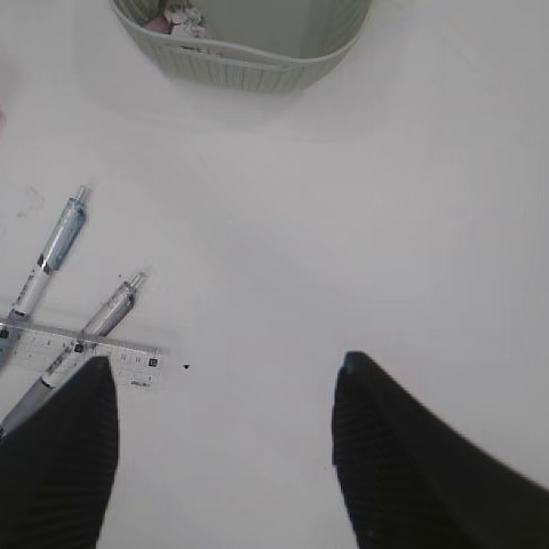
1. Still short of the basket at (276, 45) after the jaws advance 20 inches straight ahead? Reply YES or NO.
NO.
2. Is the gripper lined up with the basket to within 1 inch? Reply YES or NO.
NO.
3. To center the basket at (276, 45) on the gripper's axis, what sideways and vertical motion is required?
1.7 inches to the right, 1.7 inches up.
